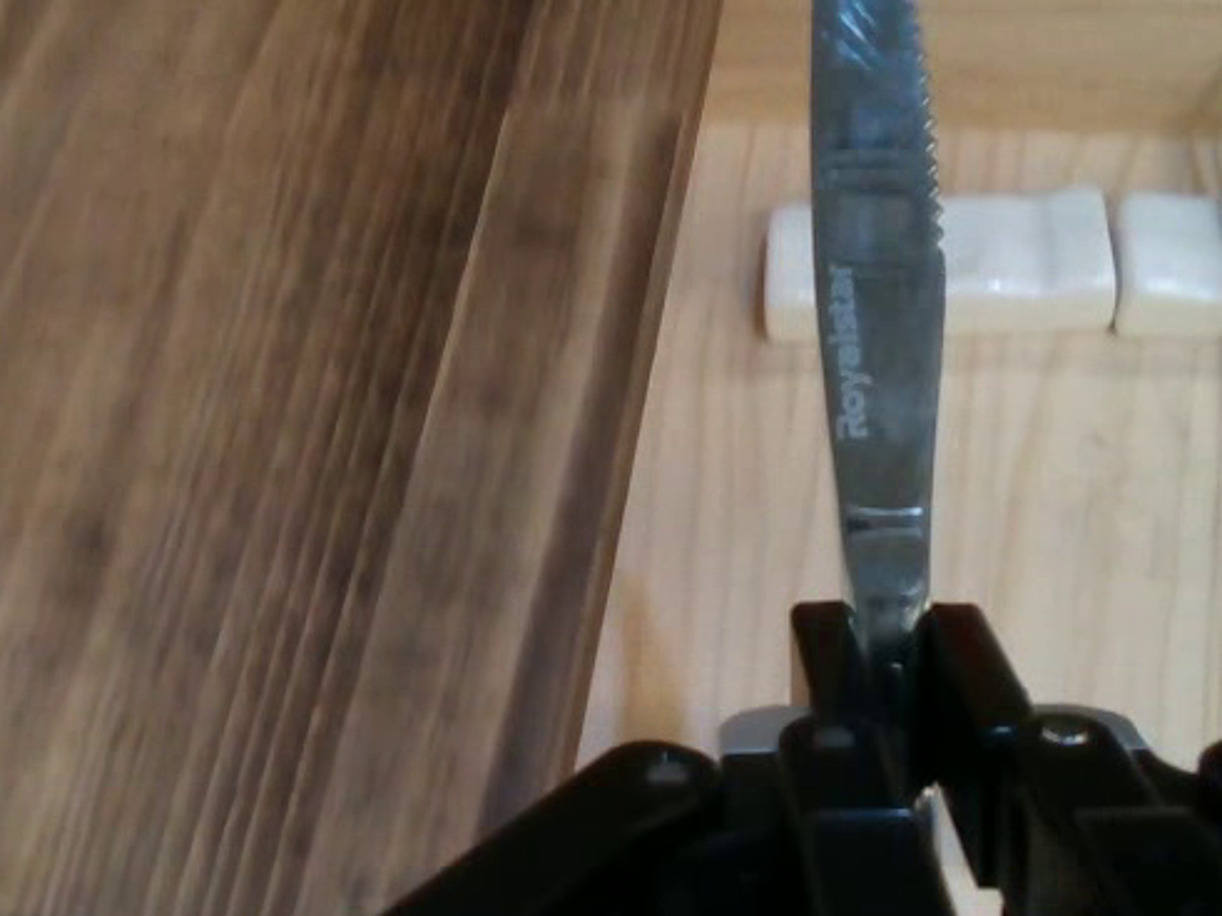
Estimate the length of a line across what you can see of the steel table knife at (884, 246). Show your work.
Real size ≈ 1.4 cm
Edges: (815, 250), (939, 243)
Size in the image = √((939 − 815)² + (250 − 243)²) = 124 px
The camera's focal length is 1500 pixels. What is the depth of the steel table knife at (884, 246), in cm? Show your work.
Depth = focal length × real size ÷ size in the image = 1500 × 1.4 ÷ 124 = 16.9 cm
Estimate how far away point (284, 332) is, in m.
0.388
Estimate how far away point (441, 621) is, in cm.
34.2
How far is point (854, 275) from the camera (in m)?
0.169
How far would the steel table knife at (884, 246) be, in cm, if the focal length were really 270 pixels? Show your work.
Depth = focal length × real size ÷ size in the image = 270 × 1.4 ÷ 124 = 3.0 cm
